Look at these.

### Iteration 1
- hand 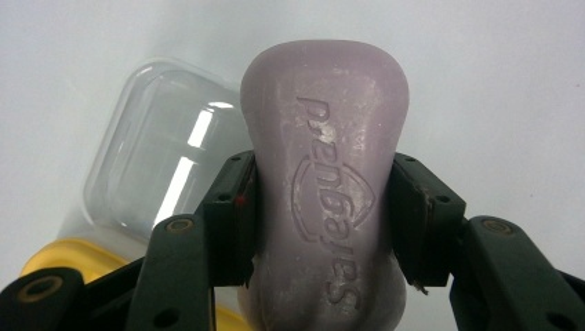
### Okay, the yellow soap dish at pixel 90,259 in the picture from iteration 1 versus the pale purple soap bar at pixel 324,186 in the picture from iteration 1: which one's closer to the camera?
The pale purple soap bar


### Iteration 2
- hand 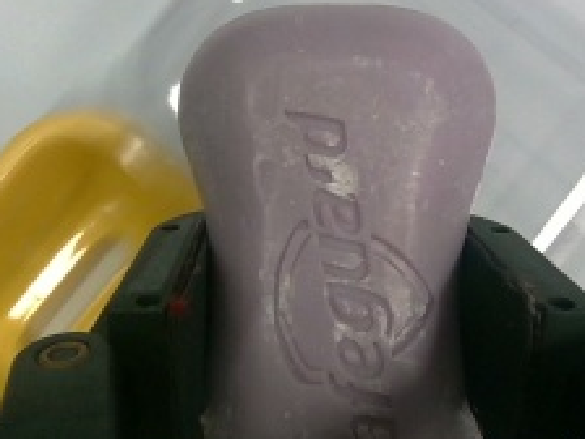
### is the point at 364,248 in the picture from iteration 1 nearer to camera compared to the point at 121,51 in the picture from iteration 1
Yes

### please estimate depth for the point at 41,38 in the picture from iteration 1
About 16.7 cm

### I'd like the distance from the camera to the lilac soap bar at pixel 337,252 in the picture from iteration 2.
About 6.9 cm

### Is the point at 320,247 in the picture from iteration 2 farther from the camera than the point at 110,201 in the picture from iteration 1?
No

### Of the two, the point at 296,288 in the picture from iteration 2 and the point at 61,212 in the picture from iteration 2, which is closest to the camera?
The point at 296,288 in the picture from iteration 2

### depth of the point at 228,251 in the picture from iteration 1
About 7.0 cm

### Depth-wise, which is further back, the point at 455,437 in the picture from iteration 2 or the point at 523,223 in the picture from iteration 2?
The point at 523,223 in the picture from iteration 2

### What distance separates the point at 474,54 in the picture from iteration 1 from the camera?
About 15.5 cm

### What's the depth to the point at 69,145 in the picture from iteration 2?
About 13.4 cm

